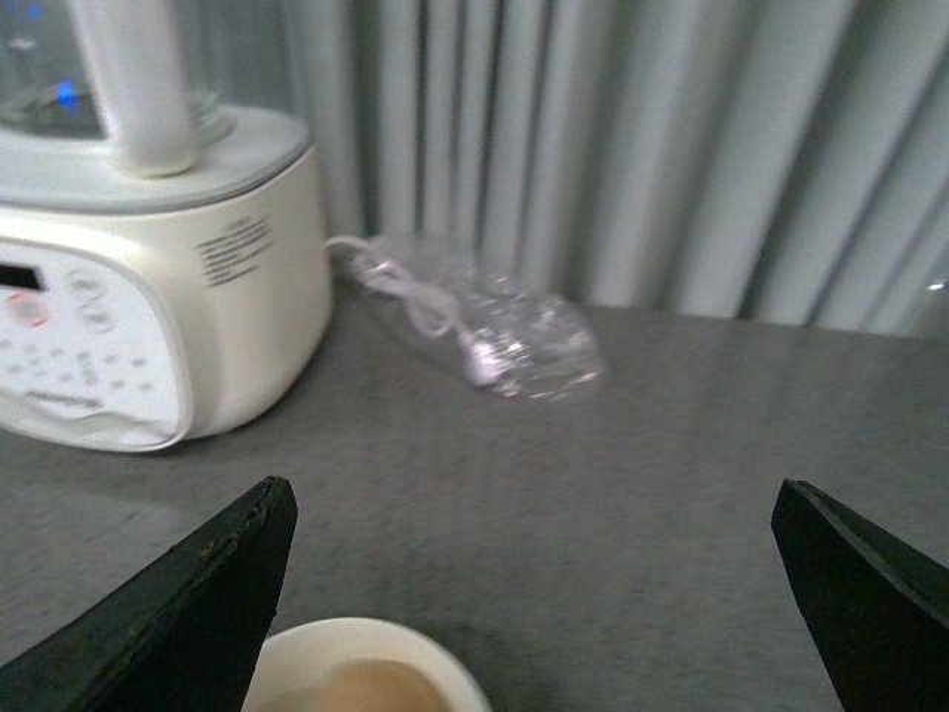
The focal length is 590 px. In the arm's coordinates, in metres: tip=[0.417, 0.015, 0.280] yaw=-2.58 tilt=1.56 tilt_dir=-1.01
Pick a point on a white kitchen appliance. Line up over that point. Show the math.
White kitchen appliance: pixel (166, 297)
Where the gripper would land: below the image
Gap right in the image ~ -0.162 m
Gap up in the image ~ 0.193 m
Image right, in the arm's axes = (cos(yaw), sin(yaw)) = (cos(-2.58), sin(-2.58)) = (-0.846, -0.533)
Image up, in the arm's axes = (-sin(yaw), cos(yaw)) = (0.533, -0.846)
Move = gap right * image right + gap up * image up = -0.162 * (-0.846, -0.533) + 0.193 * (0.533, -0.846) = (0.240, -0.077) m
Goal = tip + move = (0.417, 0.015) + (0.240, -0.077) = (0.657, -0.062) m
Length of the move = sqrt(0.240**2 + (-0.077)**2) = 0.252 m
Lined up already (within 0.02 m)? 0.252 >= 0.02, so no
